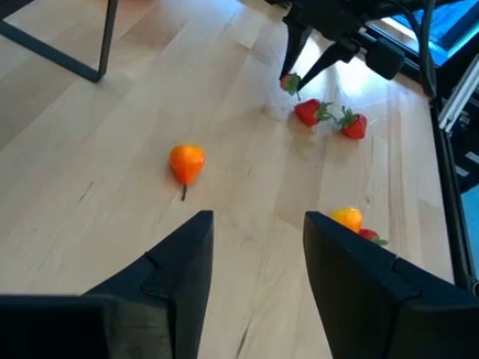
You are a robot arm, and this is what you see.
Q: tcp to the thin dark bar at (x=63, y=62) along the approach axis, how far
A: 27.5 cm.
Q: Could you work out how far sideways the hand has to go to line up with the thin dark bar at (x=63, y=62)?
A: 17.4 cm to the left.
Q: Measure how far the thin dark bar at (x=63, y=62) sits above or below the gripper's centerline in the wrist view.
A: 3.0 cm up.
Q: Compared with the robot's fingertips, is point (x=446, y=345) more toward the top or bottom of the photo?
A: Bottom.
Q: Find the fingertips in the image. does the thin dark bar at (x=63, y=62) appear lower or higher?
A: Higher.
